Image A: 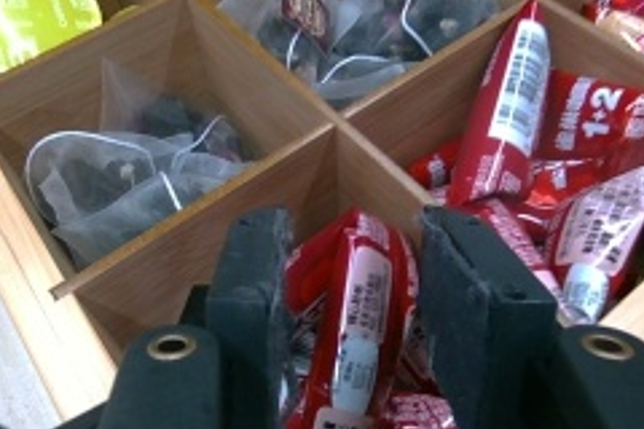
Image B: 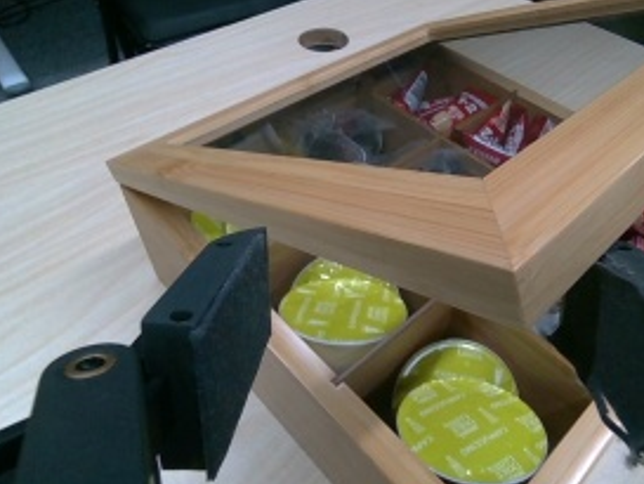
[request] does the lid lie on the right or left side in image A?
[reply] left
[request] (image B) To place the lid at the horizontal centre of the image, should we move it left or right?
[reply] left
